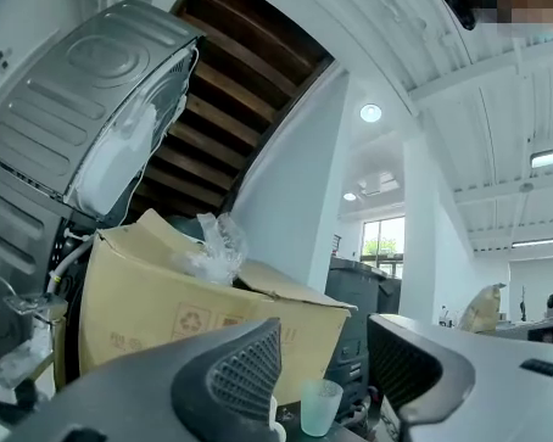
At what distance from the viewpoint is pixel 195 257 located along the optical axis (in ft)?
1.177

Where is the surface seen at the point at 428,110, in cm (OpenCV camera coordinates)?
(148.5, -120.3, 133.1)

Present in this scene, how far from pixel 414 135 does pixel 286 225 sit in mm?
1597

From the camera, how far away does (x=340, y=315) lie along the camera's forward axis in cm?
38.9

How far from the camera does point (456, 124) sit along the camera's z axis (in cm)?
126.8

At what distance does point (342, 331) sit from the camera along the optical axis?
0.810m

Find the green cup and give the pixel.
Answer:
(322, 406)

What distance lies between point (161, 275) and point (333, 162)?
2.690 feet

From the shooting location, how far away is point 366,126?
7.713ft

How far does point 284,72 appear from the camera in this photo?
133.6cm

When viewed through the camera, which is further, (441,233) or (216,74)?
(216,74)

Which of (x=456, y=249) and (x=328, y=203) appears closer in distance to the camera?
(x=328, y=203)

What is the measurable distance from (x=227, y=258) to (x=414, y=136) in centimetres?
195.7

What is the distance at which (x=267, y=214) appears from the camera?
124.8 cm

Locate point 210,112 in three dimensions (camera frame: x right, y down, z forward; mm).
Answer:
(-605, -928, 1500)

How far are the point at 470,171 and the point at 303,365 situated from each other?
10.176 feet

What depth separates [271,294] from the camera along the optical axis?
1.086ft

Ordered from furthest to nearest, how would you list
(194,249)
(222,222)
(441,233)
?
(441,233)
(194,249)
(222,222)
